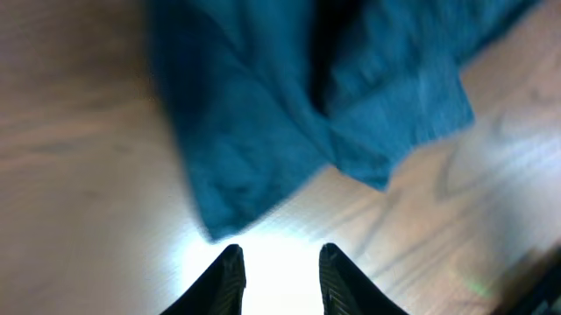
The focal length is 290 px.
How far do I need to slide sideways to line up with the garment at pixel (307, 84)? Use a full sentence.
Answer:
The arm's lateral step to align the jaws with the garment at pixel (307, 84) is 0.022 meters to the right.
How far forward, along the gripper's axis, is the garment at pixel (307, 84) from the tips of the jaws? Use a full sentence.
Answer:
The approach depth from the fingertips to the garment at pixel (307, 84) is about 0.185 meters.
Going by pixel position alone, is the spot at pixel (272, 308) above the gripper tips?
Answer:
No.
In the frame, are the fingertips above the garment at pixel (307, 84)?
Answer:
No.
